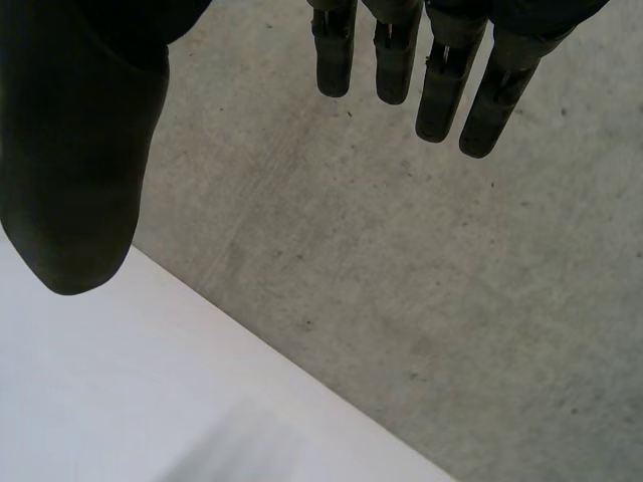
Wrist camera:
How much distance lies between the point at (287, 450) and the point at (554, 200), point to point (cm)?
54.0 cm
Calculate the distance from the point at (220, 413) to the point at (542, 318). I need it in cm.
50.4 cm
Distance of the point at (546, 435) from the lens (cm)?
62.7 cm
